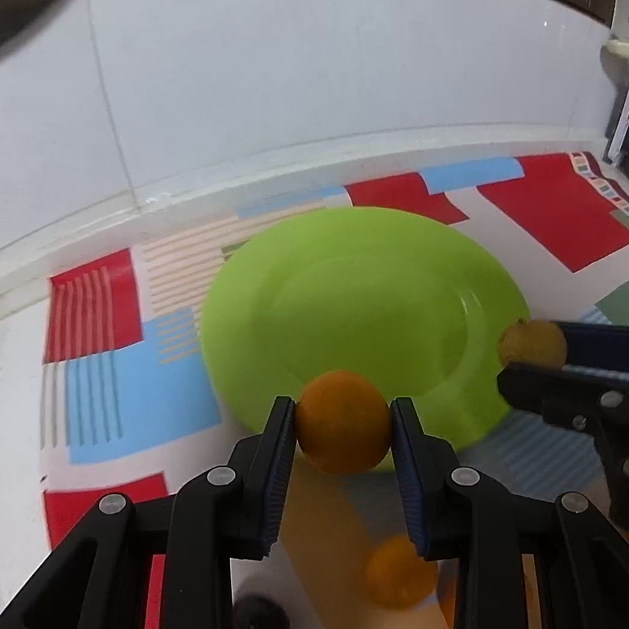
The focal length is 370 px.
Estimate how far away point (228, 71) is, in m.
0.23
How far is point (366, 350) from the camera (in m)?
0.23
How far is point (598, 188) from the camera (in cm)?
41.4
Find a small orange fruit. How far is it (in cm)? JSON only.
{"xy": [341, 419], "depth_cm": 10.4}
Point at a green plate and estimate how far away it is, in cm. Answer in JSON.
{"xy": [392, 297], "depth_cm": 25.9}
